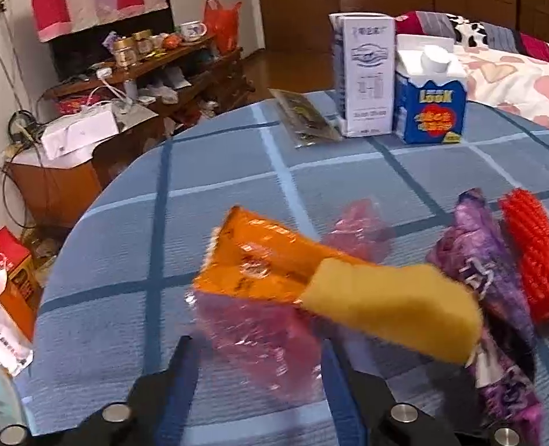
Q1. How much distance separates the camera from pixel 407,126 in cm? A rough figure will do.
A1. 34 cm.

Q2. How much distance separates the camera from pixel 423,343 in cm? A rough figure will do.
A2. 14 cm.

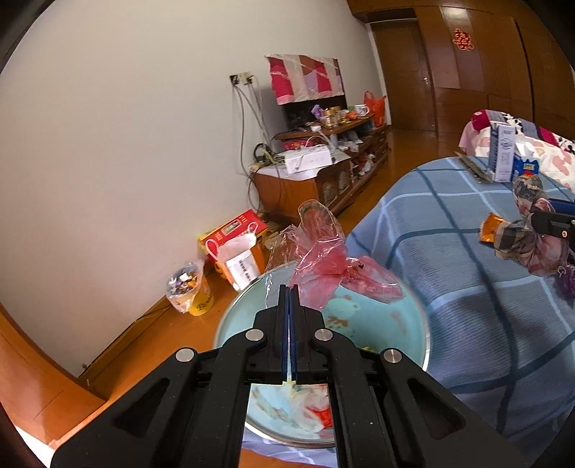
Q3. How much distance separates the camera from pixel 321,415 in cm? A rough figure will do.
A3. 24 cm.

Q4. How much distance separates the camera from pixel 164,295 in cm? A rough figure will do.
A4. 111 cm.

